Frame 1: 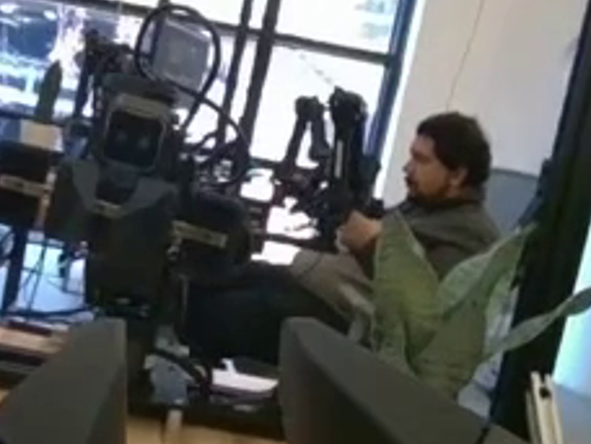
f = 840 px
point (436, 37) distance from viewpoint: 3967 millimetres
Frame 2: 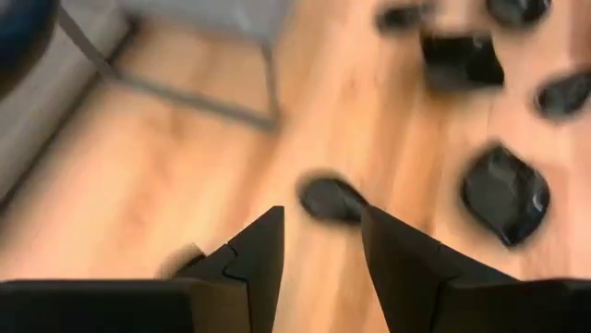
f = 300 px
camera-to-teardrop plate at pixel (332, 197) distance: 294 millimetres
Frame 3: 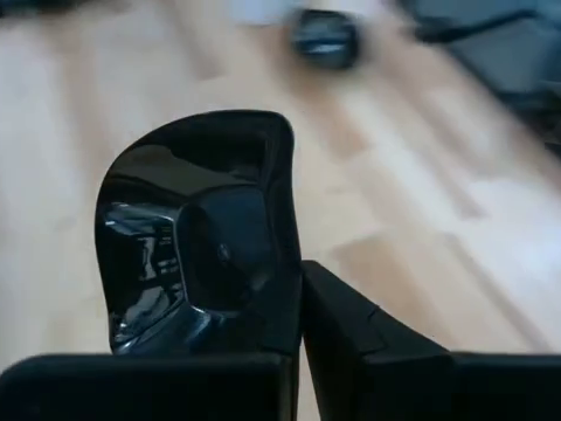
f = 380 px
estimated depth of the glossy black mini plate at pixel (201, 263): 129 millimetres
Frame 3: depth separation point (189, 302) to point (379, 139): 232 millimetres
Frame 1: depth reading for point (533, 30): 4000 millimetres
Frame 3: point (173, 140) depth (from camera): 134 millimetres
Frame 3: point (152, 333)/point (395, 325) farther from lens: point (152, 333)
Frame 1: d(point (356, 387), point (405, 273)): 554 millimetres
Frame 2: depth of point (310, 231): 293 millimetres
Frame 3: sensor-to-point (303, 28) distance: 394 millimetres
